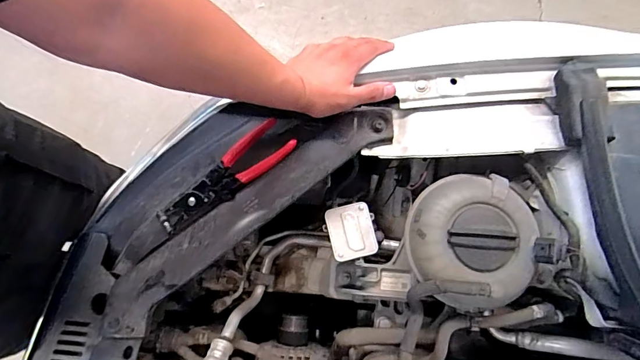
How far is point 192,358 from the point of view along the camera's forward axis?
2.013 feet

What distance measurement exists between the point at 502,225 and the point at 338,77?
11.08 inches

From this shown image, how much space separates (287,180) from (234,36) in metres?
0.214

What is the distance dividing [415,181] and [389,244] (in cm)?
11.4

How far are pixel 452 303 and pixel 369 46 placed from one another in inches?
14.44

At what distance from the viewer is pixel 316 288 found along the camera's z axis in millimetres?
778

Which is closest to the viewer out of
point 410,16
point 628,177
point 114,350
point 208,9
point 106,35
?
point 106,35

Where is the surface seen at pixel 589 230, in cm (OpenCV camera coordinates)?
(31.9, 6.0, 46.8)

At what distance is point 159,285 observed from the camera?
558 millimetres

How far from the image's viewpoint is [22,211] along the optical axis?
1.801 feet

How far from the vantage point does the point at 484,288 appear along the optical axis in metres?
0.467

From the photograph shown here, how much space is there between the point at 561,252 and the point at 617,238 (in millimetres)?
56

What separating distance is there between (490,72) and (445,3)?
3.903ft

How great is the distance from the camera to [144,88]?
1.577 meters

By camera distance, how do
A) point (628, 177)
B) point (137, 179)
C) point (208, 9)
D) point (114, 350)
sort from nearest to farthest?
point (208, 9) < point (628, 177) < point (114, 350) < point (137, 179)

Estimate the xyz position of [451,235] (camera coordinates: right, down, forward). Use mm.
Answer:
(165, 69, 494)

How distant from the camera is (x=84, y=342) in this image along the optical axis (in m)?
0.581

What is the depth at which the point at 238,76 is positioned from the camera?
41.8 centimetres

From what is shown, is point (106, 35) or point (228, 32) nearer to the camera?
point (106, 35)

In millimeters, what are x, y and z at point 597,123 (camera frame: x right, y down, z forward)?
(322, -65, 459)

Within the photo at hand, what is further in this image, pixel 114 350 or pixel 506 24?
pixel 506 24

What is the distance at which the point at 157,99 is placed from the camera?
1580 mm
